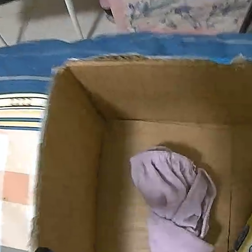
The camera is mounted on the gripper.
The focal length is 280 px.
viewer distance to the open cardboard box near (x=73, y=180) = 183 mm.
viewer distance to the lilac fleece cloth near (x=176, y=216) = 184 mm.
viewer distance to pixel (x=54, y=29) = 1126 mm.
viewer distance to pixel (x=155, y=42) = 282 mm.
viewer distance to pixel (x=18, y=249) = 231 mm.
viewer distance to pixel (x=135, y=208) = 230 mm.
